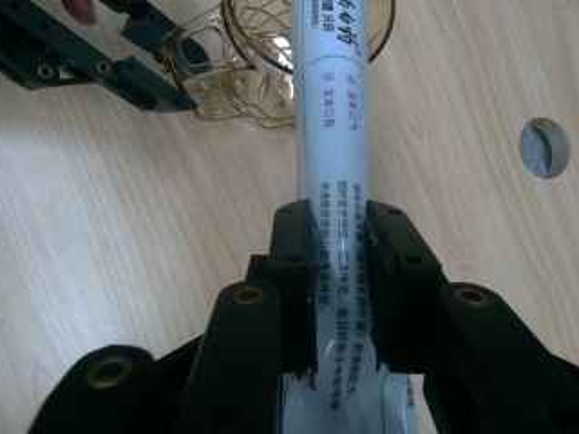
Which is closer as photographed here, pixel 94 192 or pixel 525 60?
pixel 94 192

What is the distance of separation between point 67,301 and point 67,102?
0.393 ft

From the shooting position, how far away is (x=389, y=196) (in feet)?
0.923

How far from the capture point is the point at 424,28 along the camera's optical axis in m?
0.294

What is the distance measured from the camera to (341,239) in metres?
0.094

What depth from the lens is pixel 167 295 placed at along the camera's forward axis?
0.808ft

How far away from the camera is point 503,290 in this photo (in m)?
0.297

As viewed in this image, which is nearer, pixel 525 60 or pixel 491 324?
pixel 491 324

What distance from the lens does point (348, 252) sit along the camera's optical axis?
94mm

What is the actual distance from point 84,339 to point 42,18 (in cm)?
17.4

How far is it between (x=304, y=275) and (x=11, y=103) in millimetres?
242

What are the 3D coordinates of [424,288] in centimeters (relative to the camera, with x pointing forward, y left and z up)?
(7.6, -2.6, -1.4)

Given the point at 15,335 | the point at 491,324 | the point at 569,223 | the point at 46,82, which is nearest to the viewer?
the point at 491,324

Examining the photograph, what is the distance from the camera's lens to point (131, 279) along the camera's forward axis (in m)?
0.243

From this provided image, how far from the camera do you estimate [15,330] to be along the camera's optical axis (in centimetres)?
22.8

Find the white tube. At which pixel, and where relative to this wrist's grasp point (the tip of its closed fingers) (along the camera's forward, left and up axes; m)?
(332, 116), offset (-0.013, 0.001, 0.032)

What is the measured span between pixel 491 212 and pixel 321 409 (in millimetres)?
261

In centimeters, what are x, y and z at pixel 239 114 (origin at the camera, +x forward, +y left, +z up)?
(26.0, 3.3, 6.7)
